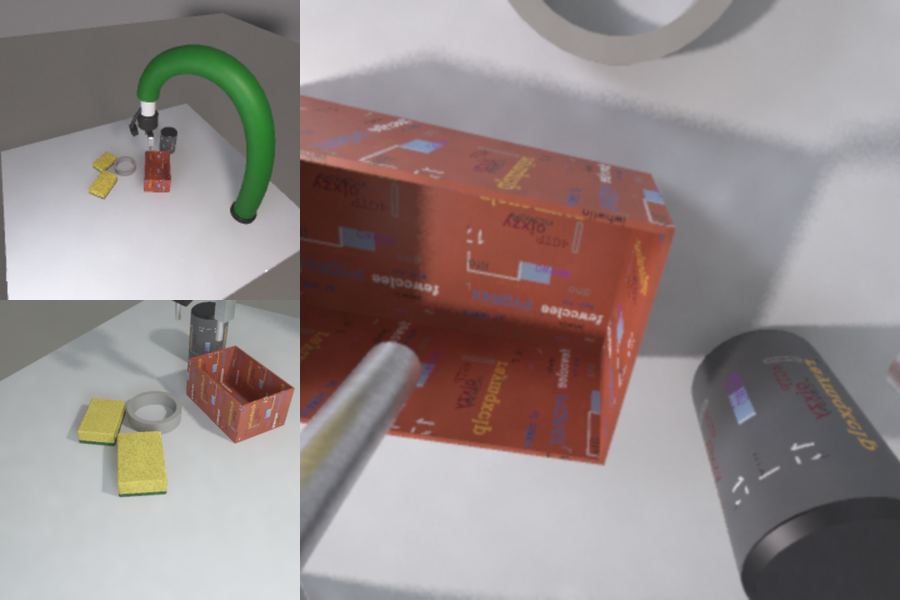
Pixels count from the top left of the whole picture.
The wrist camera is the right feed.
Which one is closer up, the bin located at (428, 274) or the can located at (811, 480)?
the can
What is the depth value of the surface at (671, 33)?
14.8 cm
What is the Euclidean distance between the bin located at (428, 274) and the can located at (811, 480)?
18.4 cm
